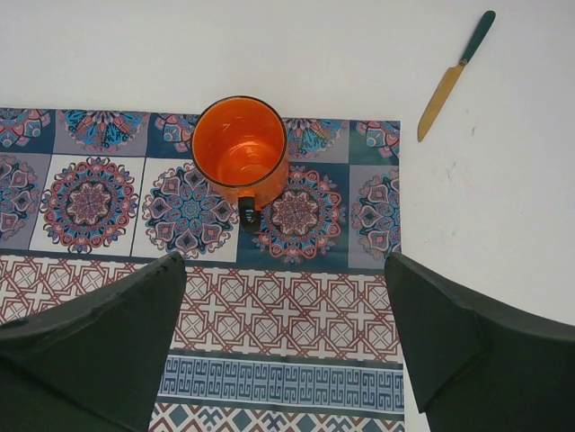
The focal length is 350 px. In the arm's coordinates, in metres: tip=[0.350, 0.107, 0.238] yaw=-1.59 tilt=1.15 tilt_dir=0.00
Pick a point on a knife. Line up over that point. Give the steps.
Knife: at (450, 78)
Spot straight below the gripper: (297, 291)
Gap right in the picture ≈ 0.183 m
Gap up in the picture ≈ 0.247 m
Picture right, in the arm's axes = (cos(yaw), sin(yaw)) = (cos(-1.59), sin(-1.59)) = (-0.019, -1.000)
Picture up, in the arm's axes = (-sin(yaw), cos(yaw)) = (1.000, -0.019)
Move = gap right × picture right + gap up × picture up = 0.183 × (-0.019, -1.000) + 0.247 × (1.000, -0.019) = (0.244, -0.188) m
Target = tip + move = (0.350, 0.107) + (0.244, -0.188) = (0.594, -0.081) m
Distance to move = √(0.244² + (-0.188)²) = 0.308 m
Lined up before moving (within 0.02 m)? 0.308 ≥ 0.02, so no
